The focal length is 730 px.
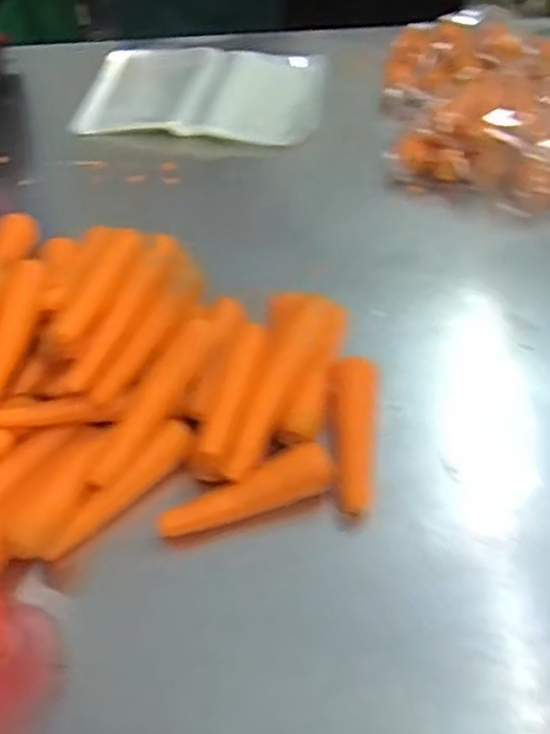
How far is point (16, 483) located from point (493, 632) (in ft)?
1.365

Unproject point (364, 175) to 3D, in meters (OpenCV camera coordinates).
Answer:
(0.111, -0.240, 0.916)

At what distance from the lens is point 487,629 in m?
0.591

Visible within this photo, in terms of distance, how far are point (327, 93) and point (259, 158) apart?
0.126 metres

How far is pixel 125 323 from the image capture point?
25.40 inches

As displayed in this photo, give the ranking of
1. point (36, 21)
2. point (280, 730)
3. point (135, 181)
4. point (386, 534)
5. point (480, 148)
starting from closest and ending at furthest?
point (280, 730), point (386, 534), point (480, 148), point (135, 181), point (36, 21)

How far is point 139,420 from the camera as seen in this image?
660 mm

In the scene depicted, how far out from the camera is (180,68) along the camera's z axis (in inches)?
41.63

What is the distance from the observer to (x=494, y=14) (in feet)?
3.077

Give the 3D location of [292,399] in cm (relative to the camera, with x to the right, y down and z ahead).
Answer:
(1.6, 2.9, 67.0)

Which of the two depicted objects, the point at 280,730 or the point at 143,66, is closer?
the point at 280,730

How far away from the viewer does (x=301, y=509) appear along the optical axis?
641 mm

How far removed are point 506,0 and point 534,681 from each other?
2.115m

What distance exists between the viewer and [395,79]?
3.123 feet

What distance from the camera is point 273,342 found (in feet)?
2.226

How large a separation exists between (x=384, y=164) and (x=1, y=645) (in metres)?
0.672

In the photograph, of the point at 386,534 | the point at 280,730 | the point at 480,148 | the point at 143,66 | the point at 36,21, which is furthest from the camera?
the point at 36,21

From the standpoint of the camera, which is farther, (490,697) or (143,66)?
(143,66)

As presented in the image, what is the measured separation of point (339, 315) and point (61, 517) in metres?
0.330

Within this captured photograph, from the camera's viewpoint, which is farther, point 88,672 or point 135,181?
point 135,181

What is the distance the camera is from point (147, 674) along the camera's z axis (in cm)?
57.9

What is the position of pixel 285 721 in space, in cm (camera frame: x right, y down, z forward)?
(0.7, 27.1, 56.2)

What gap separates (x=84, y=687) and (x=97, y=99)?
2.635 feet
